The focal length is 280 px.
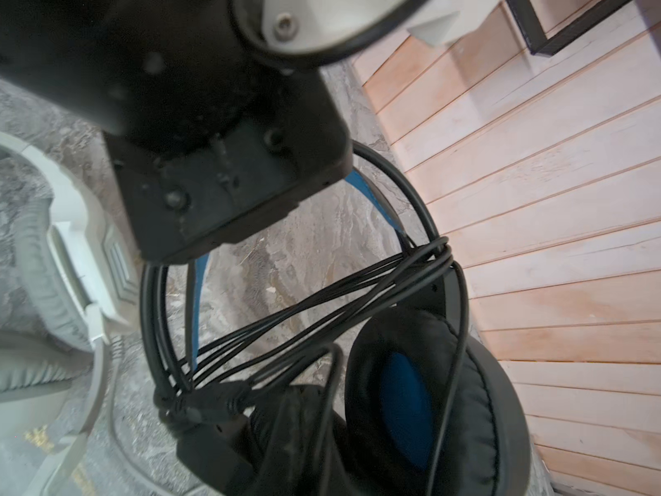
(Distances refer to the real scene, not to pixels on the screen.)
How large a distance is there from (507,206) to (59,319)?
0.623 meters

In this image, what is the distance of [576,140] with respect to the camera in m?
0.450

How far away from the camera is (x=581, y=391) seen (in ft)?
1.857

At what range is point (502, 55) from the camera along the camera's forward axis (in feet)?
1.518

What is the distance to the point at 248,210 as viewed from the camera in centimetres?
7.3

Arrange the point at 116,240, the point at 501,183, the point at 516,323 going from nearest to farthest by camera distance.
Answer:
the point at 116,240 < the point at 501,183 < the point at 516,323

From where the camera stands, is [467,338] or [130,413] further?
[130,413]

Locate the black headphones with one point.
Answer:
(472,365)

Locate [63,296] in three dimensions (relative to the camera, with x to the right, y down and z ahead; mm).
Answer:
(-176, 30, 164)

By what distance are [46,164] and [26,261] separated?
0.237 feet

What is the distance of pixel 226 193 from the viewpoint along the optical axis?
0.073 m

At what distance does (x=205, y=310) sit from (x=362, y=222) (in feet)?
0.927

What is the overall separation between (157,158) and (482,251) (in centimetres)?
61.8

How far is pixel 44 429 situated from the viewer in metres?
0.200

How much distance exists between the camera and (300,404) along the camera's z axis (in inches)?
3.24

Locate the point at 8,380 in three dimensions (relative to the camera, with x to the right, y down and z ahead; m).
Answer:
(-0.179, 0.069, 0.136)

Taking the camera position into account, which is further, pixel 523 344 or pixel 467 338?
pixel 523 344

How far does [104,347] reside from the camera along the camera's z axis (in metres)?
0.171
